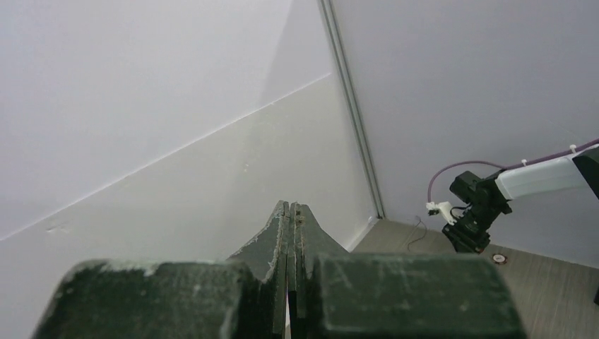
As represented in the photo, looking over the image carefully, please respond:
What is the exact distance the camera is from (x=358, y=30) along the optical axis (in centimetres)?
89.9

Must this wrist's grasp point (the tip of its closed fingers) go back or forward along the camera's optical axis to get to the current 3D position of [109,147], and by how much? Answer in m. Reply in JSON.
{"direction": "forward", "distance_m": 0.415}

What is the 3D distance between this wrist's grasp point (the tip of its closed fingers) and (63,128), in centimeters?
54.6

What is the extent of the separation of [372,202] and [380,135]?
0.934 feet

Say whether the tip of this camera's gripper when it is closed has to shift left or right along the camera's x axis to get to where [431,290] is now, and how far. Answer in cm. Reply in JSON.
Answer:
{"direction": "right", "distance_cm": 1.7}

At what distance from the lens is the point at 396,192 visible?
1.108 meters

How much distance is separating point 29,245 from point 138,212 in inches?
6.66

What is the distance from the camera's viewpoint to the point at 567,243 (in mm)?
771

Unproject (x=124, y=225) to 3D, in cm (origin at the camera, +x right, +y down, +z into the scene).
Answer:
(-34.3, 10.9, 59.6)

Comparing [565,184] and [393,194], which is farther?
[393,194]

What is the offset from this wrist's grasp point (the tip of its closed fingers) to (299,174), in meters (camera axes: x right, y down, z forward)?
(0.002, -0.005, 0.753)

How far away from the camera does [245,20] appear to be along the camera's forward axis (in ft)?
2.371

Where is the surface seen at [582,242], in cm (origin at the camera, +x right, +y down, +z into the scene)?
(70.1, 17.9, 74.9)

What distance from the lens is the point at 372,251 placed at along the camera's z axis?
1033 mm

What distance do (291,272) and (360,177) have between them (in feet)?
3.509

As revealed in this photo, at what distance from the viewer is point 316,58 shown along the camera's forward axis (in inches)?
35.41

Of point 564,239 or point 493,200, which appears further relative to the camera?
point 564,239

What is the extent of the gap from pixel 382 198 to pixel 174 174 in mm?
790

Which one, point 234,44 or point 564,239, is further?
point 564,239

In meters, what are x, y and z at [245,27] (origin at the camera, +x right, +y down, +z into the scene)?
(-0.129, -0.341, 0.725)

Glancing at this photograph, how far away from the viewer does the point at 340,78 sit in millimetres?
977

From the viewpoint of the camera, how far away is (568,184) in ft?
1.637

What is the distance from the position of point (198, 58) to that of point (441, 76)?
2.013 ft

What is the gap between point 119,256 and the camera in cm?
59.3

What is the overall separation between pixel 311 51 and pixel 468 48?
0.406 metres

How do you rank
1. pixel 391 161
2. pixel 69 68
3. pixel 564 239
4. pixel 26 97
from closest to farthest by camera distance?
pixel 26 97, pixel 69 68, pixel 564 239, pixel 391 161

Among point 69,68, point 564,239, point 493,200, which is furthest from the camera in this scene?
point 564,239
